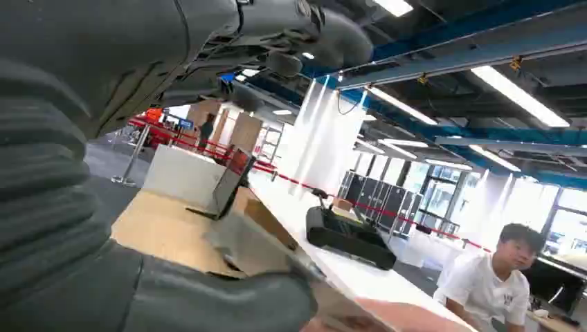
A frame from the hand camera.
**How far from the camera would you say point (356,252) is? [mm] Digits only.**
581

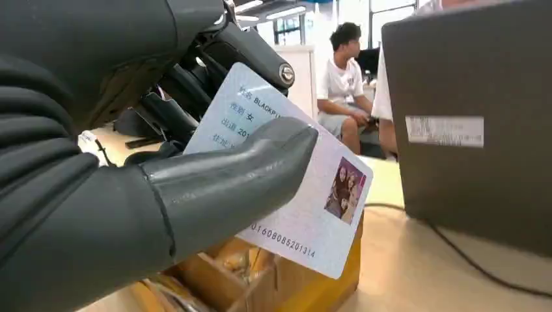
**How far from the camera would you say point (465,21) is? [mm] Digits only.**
237

